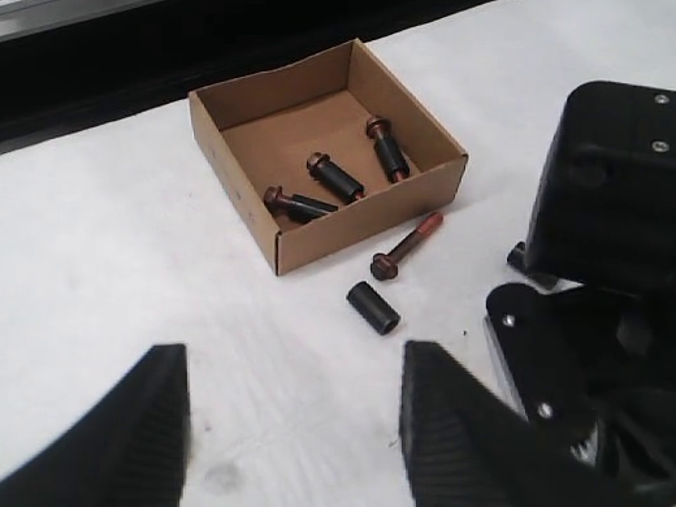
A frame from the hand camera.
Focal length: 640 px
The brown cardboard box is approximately 15.8 centimeters in width.
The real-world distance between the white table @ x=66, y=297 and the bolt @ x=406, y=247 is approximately 23.0 centimeters.
